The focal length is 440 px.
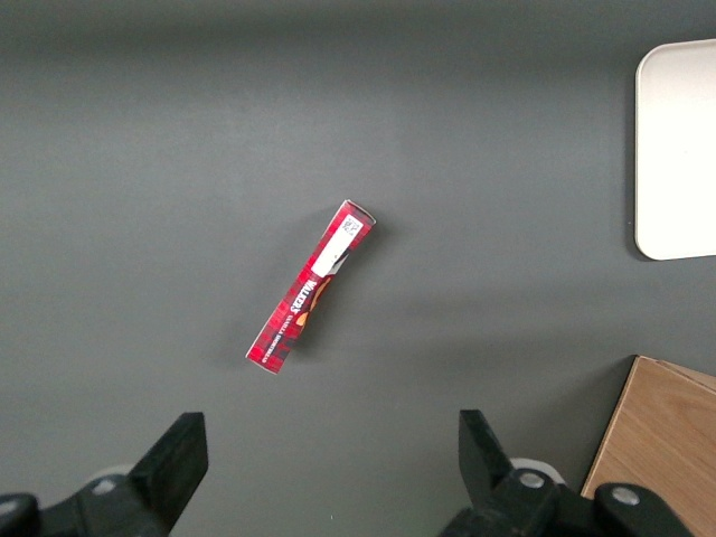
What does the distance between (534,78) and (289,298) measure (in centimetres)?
39.5

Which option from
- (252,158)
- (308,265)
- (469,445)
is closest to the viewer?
(469,445)

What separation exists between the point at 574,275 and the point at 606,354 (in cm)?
11.9

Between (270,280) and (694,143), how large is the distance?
1.840ft

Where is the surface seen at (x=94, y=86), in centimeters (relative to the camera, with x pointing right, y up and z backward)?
(-32.2, 22.7, -52.1)

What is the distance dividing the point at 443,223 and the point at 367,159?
12.4cm

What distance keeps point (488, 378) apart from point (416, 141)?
0.33 metres

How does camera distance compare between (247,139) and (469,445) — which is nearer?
(469,445)

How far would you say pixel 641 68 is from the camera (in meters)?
0.52

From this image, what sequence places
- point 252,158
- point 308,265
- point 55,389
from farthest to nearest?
point 55,389
point 252,158
point 308,265

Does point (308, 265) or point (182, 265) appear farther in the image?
point (182, 265)

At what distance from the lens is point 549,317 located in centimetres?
57.2

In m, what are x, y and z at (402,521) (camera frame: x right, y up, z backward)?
(0.059, -0.356, -0.620)

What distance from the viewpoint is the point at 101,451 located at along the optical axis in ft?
1.95

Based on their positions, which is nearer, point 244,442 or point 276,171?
point 276,171

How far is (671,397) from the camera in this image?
0.50m

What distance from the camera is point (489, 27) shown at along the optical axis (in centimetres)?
51.2

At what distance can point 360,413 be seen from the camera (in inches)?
23.24

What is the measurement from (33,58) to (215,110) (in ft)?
0.72

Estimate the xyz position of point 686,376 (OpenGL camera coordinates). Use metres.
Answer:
(0.381, -0.120, -0.506)

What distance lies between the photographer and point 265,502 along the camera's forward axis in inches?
24.05

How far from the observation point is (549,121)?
0.53 meters

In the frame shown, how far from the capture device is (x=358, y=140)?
53.3 centimetres
